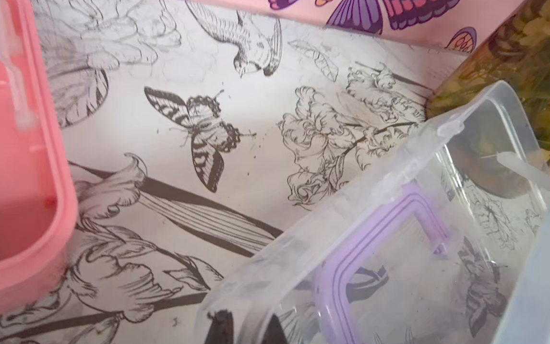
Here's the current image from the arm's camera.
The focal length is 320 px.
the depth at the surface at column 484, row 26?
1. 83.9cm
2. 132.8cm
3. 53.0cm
3.
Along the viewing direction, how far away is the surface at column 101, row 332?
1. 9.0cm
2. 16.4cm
2.
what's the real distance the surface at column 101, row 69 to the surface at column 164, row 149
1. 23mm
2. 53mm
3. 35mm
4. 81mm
4.
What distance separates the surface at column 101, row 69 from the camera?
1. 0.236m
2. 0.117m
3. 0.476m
1.
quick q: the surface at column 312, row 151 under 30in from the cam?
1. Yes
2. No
1.
